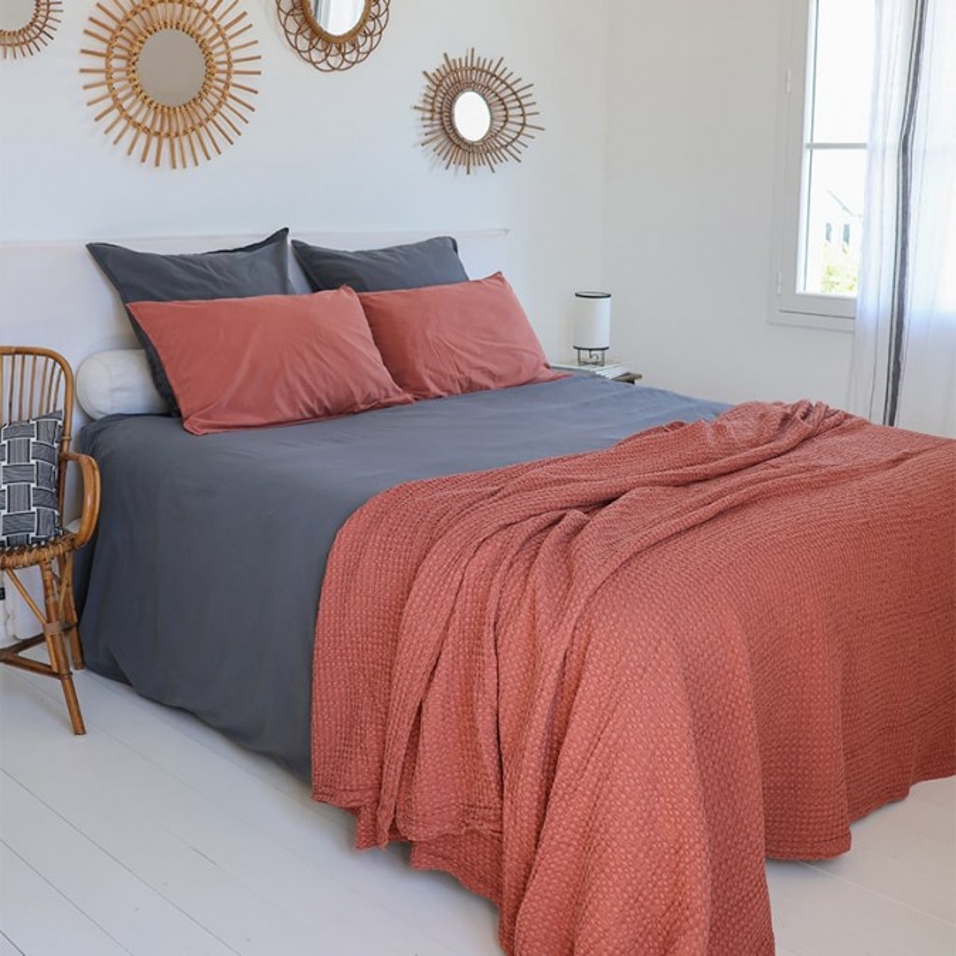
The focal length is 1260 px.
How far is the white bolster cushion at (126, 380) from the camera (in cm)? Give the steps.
Opposite edges: (76, 400), (163, 400)
True size ~ 23.4 cm
Size in the image = 163 - 76 = 87 px
Depth = focal length * true size / size in the image = 1260 * 23.4 / 87 = 338.9 cm
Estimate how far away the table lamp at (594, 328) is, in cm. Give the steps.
Opposite edges: (593, 291), (591, 366)
True size ~ 28.6 cm
Size in the image = sqrt((593 - 591)**2 + (366 - 291)**2) = 75 px
Depth = focal length * true size / size in the image = 1260 * 28.6 / 75 = 480.5 cm
